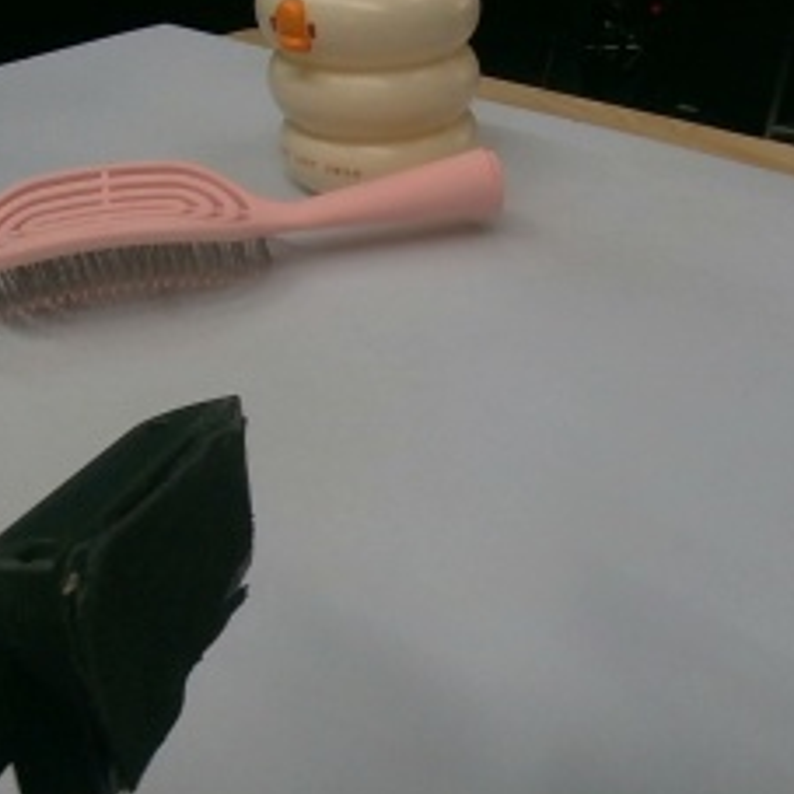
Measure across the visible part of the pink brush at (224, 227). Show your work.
Real size ≈ 4.4 cm
Edge pixels: (216, 175), (233, 279)
Size in pixels = √((233 - 216)² + (279 - 175)²) = 105 px
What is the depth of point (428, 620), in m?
0.194
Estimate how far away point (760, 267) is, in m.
0.334
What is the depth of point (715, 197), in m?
0.388
